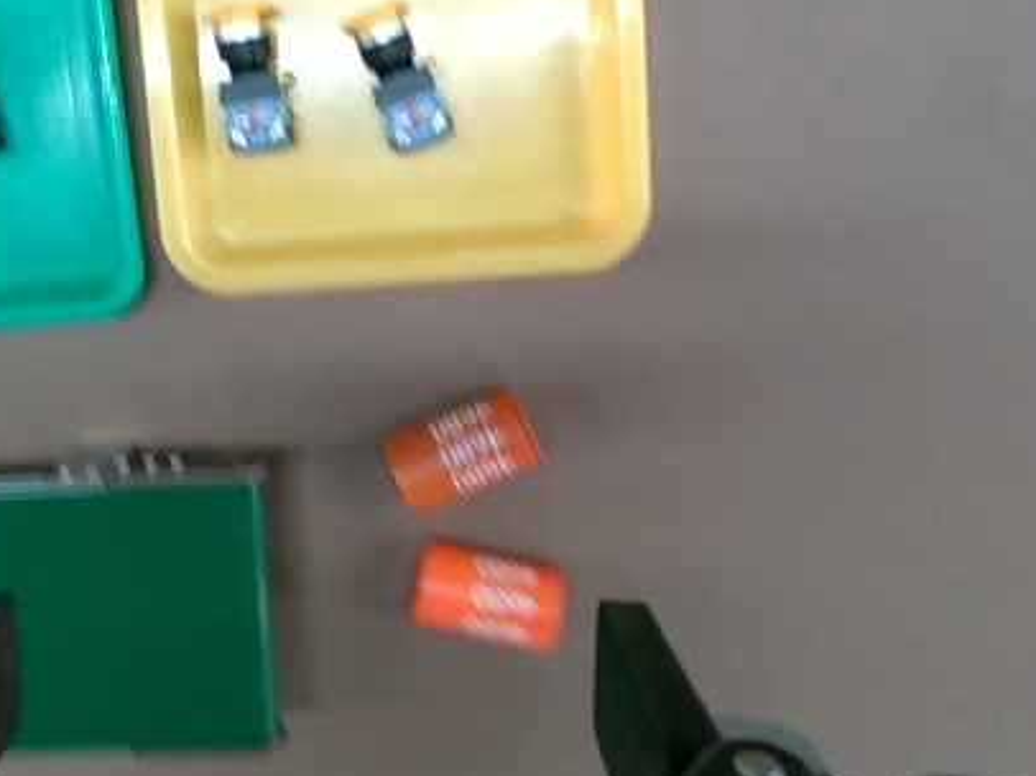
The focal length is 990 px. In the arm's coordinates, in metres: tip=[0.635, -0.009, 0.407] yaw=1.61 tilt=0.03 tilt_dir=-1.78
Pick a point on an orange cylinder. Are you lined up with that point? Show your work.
Orange cylinder: pixel (473, 445)
Going straight down, the gripper lands at: (379, 293)
Gap right in the picture ≈ 0.051 m
Gap up in the picture ≈ -0.081 m
Picture right, in the arm's axes = (cos(yaw), sin(yaw)) = (cos(1.61), sin(1.61)) = (-0.039, 0.999)
Picture up, in the arm's axes = (-sin(yaw), cos(yaw)) = (-0.999, -0.039)
Move = gap right * picture right + gap up * picture up = 0.051 * (-0.039, 0.999) + (-0.081) * (-0.999, -0.039) = (0.079, 0.054) m
Goal = tip + move = (0.635, -0.009) + (0.079, 0.054) = (0.714, 0.045) m
Distance to move = sqrt(0.079^2 + 0.054^2) = 0.096 m
Lined up (within 0.02 m)? 0.096 >= 0.02, so no
